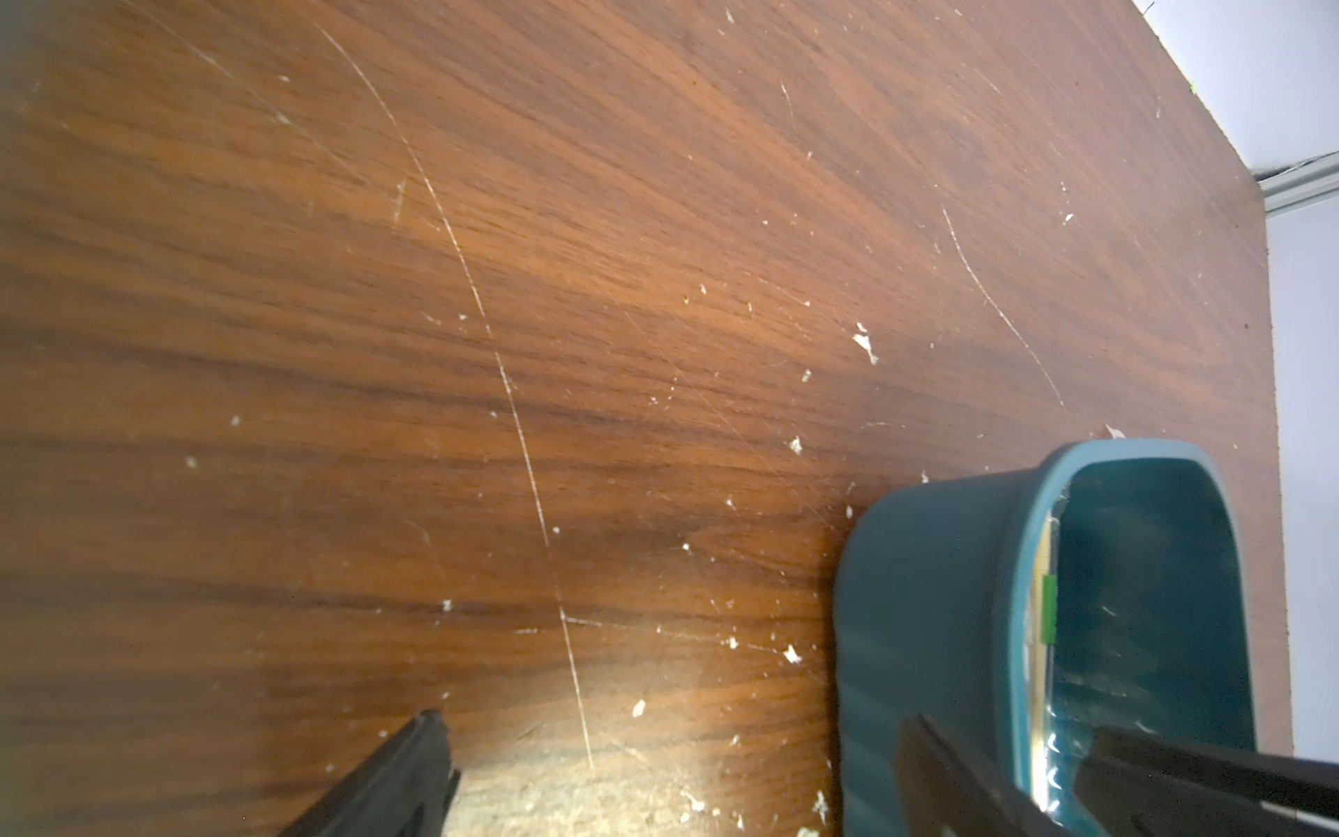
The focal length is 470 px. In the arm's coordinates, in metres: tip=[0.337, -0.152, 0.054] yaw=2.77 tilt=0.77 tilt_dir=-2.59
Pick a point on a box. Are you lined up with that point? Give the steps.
Box: pixel (920, 579)
Going straight down, the gripper lands at: (601, 665)
Gap right in the image ≈ 0.073 m
Gap up in the image ≈ 0.021 m
Image right, in the arm's axes = (cos(yaw), sin(yaw)) = (cos(2.77), sin(2.77)) = (-0.932, 0.363)
Image up, in the arm's axes = (-sin(yaw), cos(yaw)) = (-0.363, -0.932)
Move = gap right · image right + gap up · image up = 0.073 · (-0.932, 0.363) + 0.021 · (-0.363, -0.932) = (-0.076, 0.007) m
Goal = tip + move = (0.337, -0.152) + (-0.076, 0.007) = (0.261, -0.145) m
Distance to move = √((-0.076)² + 0.007²) = 0.076 m
Lined up (within 0.02 m)? 0.076 ≥ 0.02, so no
